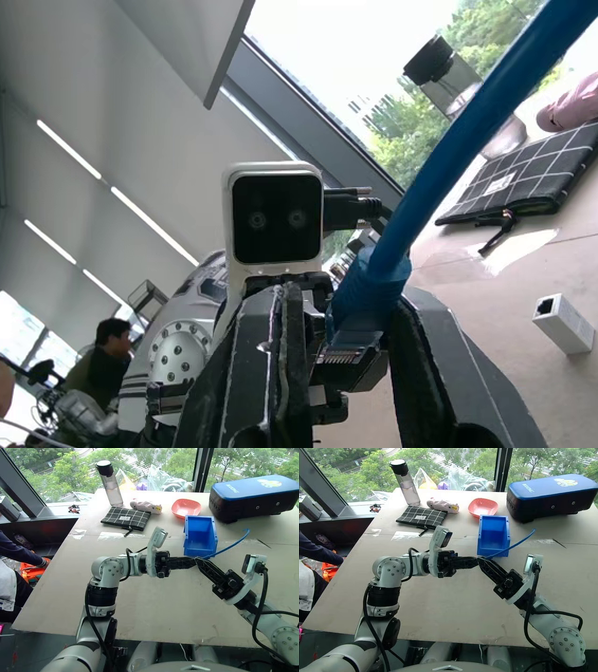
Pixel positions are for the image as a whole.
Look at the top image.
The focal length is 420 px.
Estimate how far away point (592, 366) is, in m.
0.240
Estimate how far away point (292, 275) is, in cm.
19.8
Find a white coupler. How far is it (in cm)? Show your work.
Position in the image: (564, 323)
Opposite edges: (551, 338), (578, 311)
Size in the image = √((578 - 551)² + (338 - 311)²) = 38 px
Physical size ≈ 2.4 cm
Distance from the camera = focal length · physical size / size in the image = 420 · 2.4 / 38 = 26.5 cm
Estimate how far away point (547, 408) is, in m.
0.243
